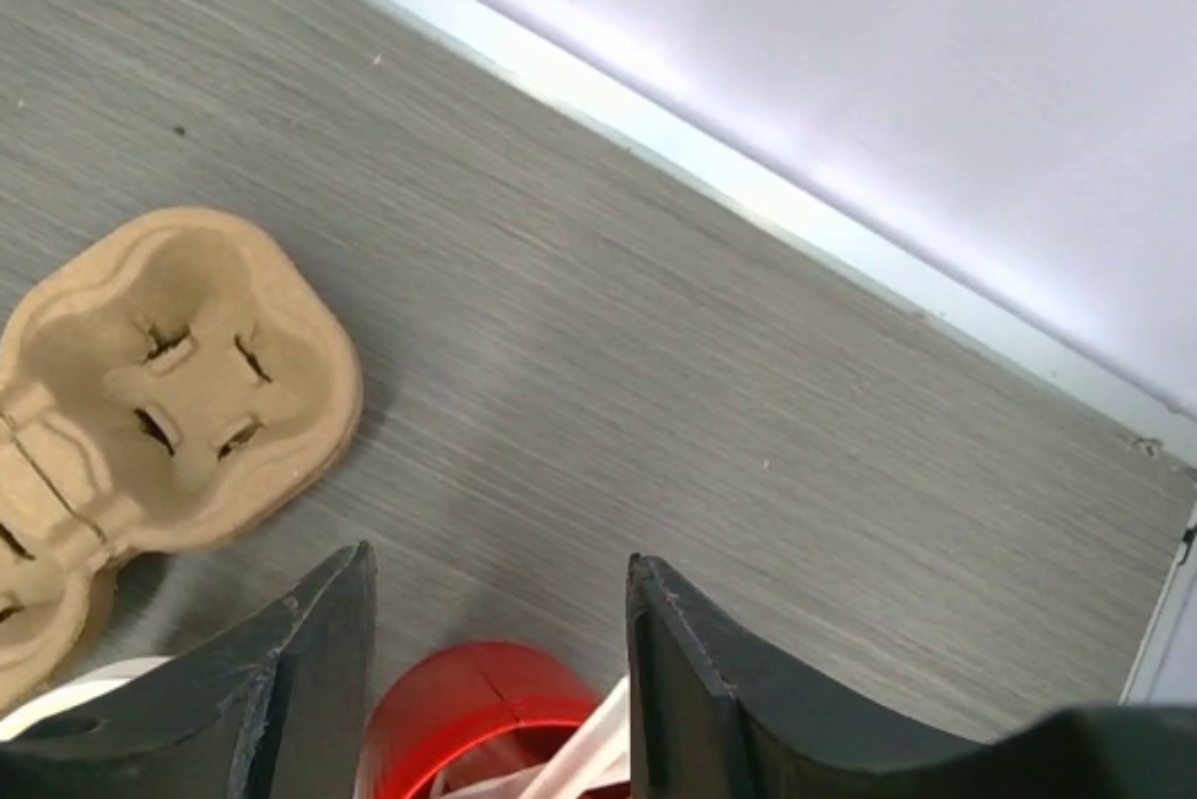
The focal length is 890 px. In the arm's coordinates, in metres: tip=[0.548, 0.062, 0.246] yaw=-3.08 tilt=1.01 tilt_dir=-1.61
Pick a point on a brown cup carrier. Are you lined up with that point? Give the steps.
Brown cup carrier: pixel (171, 390)
Where the gripper would land if lowered straight down: (416, 580)
Error right in the picture ≈ -0.096 m
Error up in the picture ≈ 0.070 m
Picture right, in the arm's axes = (cos(yaw), sin(yaw)) = (cos(-3.08), sin(-3.08)) = (-0.998, -0.062)
Picture up, in the arm's axes = (-sin(yaw), cos(yaw)) = (0.062, -0.998)
Move = error right × picture right + error up × picture up = -0.096 × (-0.998, -0.062) + 0.070 × (0.062, -0.998) = (0.100, -0.064) m
Goal = tip + move = (0.548, 0.062) + (0.100, -0.064) = (0.648, -0.002) m
Length of the move = √(0.100² + (-0.064)²) = 0.119 m
Lined up (within 0.02 m)? 0.119 ≥ 0.02, so no
